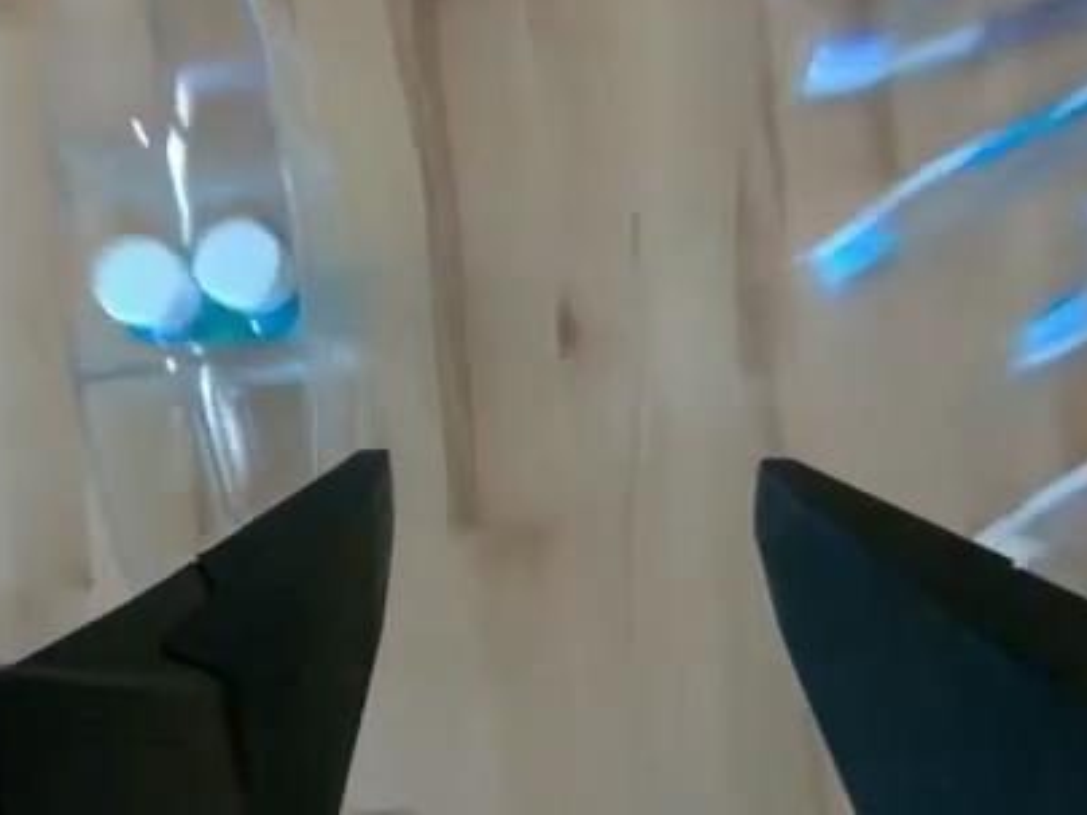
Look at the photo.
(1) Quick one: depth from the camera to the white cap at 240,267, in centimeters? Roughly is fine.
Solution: About 27 cm
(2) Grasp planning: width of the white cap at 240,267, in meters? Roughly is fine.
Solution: About 0.03 m
